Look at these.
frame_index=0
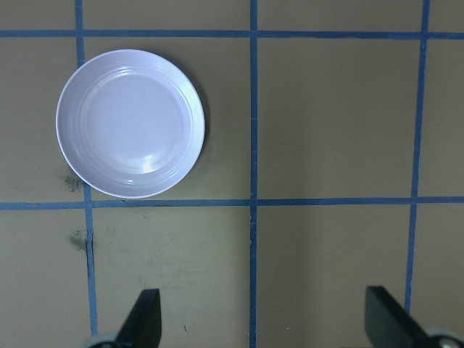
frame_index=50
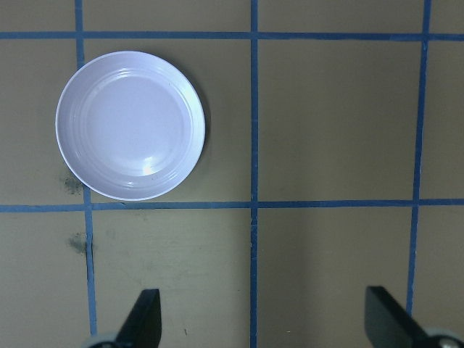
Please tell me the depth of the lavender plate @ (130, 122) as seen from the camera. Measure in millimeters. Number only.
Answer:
471
